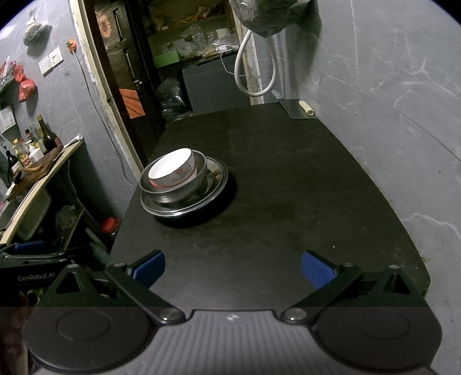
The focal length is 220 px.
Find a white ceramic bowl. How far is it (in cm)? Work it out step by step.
Position in the image: (171, 168)
Endpoints: (149, 181), (194, 158)
Apparent size = √((194 − 149)² + (181 − 158)²) = 51 px
True size ≈ 8.1 cm
Depth = focal length × true size ÷ apparent size = 220 × 8.1 ÷ 51 = 34.9 cm
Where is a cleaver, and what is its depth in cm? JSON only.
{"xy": [295, 108], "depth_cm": 61.5}
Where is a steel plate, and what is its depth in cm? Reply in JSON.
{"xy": [219, 180], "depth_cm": 34.5}
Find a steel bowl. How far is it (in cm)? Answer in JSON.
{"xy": [176, 190], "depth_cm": 31.3}
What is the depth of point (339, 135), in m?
0.439
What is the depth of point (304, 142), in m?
0.461
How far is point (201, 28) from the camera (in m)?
1.601
